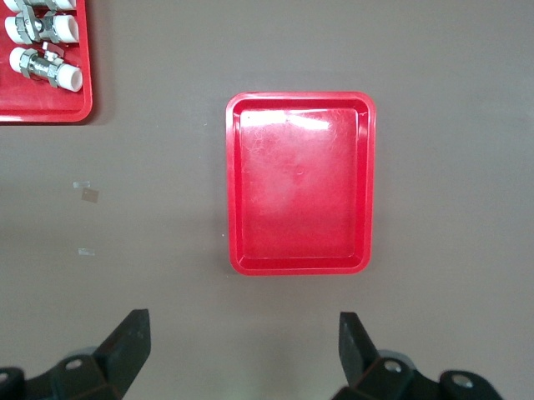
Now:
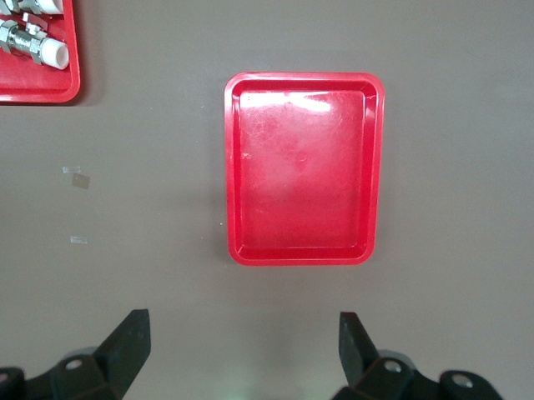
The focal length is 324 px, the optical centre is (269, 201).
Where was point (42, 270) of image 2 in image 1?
[51, 281]
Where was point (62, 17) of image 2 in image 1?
[77, 45]
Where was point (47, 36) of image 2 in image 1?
[63, 62]
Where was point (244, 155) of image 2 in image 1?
[244, 169]
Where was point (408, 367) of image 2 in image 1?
on the gripper
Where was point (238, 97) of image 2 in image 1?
[238, 115]
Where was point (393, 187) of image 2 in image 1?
[387, 198]
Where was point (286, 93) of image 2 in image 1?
[284, 111]
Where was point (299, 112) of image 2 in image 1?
[296, 128]
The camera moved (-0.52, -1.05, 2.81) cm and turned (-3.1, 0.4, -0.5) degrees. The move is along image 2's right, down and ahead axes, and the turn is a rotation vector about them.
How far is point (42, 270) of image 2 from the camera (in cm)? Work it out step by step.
Match in image 1: (51, 281)
Lens distortion: small
With the camera's turn undone = (51, 281) rotated by (3.1, -0.4, 0.5) degrees = (50, 261)
Parallax in y = 261 - 270 = -9 px, too small to triangulate
Depth ≈ 60.7 cm
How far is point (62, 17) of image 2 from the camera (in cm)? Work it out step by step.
Match in image 1: (77, 45)
Lens distortion: small
With the camera's turn undone = (77, 45) rotated by (3.1, -0.4, 0.5) degrees = (70, 20)
Parallax in x = 70 - 62 = 8 px, too small to triangulate
Depth ≈ 51.1 cm
